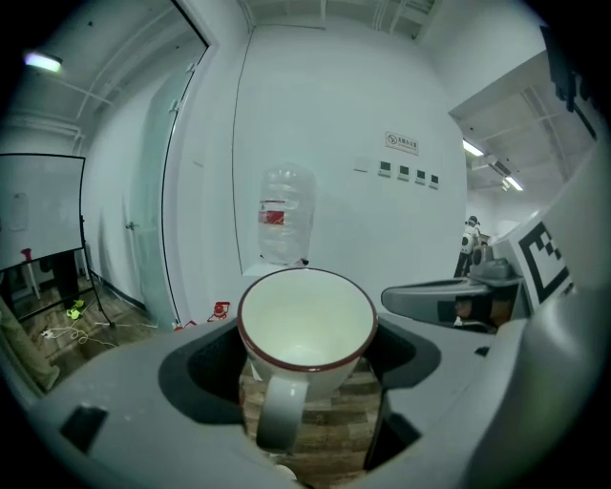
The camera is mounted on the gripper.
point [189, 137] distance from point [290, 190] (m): 0.721
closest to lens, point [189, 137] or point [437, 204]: point [189, 137]
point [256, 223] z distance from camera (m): 0.807
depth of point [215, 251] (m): 0.832
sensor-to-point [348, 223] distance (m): 0.827
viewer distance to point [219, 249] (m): 0.829
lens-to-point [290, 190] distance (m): 0.568
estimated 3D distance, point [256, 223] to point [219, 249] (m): 0.302
